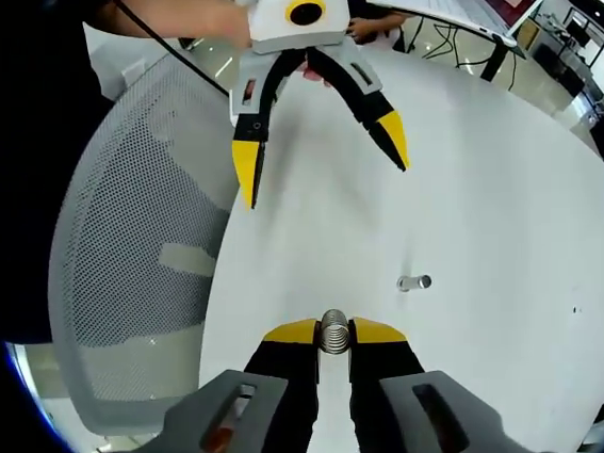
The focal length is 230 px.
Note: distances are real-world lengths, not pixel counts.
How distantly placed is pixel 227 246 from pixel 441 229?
9.84 inches

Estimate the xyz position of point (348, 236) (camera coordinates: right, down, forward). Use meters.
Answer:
(0.050, 0.010, 0.239)

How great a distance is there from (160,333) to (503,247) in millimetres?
446

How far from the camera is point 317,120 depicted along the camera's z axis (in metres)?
0.29

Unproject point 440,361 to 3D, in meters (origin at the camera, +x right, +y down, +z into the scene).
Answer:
(0.147, 0.153, 0.182)

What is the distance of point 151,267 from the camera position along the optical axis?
208 mm

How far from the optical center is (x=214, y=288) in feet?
0.79

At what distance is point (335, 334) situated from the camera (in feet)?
0.34

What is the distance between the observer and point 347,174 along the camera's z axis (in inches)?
10.29

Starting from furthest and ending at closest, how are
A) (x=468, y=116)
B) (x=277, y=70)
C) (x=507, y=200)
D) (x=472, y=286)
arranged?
(x=468, y=116)
(x=507, y=200)
(x=472, y=286)
(x=277, y=70)

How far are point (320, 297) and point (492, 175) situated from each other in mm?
297

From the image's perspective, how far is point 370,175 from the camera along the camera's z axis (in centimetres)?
25.7

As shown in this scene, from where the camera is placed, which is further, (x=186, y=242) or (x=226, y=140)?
(x=226, y=140)

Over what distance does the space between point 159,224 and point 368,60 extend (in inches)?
17.16

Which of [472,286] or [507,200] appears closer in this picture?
[472,286]

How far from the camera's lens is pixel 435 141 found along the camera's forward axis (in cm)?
26.3

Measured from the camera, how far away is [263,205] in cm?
26.2

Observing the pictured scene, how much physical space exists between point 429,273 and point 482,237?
0.09 metres

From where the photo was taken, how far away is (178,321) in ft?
0.78

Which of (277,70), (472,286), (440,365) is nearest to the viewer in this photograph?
(277,70)

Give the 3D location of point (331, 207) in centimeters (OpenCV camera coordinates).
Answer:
(3.3, -2.2, 25.1)

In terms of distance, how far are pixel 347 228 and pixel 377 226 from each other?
33 millimetres
